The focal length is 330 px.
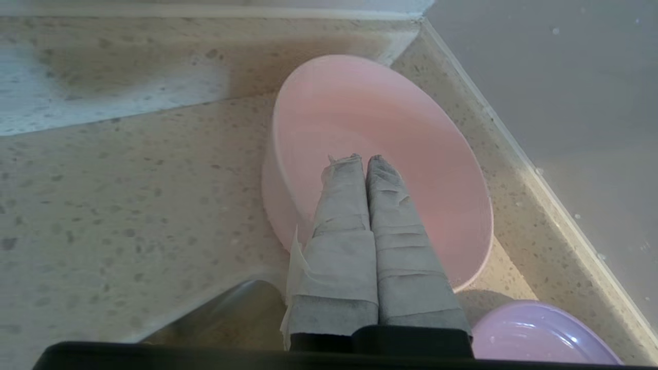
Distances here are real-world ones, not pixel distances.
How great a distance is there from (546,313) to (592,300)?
54 millimetres

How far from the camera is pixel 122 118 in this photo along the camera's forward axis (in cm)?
15.0

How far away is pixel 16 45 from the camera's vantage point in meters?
0.102

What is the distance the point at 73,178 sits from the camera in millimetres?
134

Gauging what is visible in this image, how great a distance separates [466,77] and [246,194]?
0.182 meters

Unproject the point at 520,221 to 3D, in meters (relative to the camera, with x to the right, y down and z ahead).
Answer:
(0.140, 0.025, 0.241)

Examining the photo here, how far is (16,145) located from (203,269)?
8.7 centimetres

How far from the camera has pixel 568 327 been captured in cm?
20.6

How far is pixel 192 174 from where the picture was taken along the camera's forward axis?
0.158 m

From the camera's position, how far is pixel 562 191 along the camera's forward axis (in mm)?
230

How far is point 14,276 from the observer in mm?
115

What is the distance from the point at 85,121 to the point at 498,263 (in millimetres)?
270

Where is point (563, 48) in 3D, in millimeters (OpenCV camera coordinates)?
(147, -87, 204)

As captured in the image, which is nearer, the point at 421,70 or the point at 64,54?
the point at 64,54

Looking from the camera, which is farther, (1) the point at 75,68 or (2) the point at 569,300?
(2) the point at 569,300

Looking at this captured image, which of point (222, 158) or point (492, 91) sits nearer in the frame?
point (222, 158)

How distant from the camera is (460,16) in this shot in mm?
232

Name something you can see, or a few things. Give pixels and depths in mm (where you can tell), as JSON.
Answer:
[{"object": "table", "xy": [128, 195], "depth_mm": 142}, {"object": "pink bowl", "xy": [380, 129]}]
